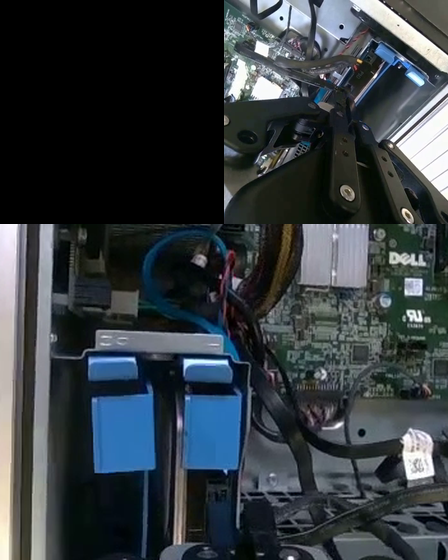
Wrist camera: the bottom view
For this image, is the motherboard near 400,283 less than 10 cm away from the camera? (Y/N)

N

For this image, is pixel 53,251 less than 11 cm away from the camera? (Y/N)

N

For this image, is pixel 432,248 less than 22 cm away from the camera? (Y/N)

N

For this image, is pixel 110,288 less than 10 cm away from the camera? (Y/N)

N

